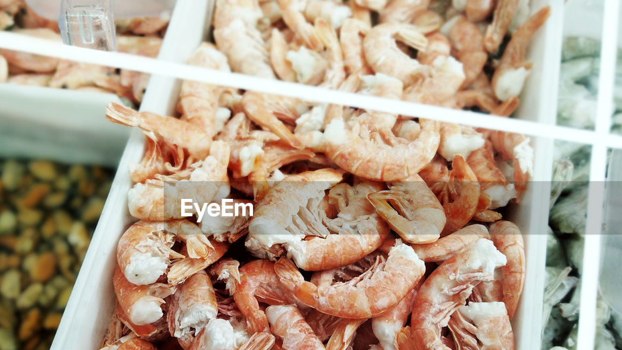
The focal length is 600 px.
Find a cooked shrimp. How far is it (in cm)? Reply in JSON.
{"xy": [359, 287], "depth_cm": 32.8}
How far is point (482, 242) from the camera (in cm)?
33.4
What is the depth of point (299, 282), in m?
0.332
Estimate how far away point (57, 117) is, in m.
0.480
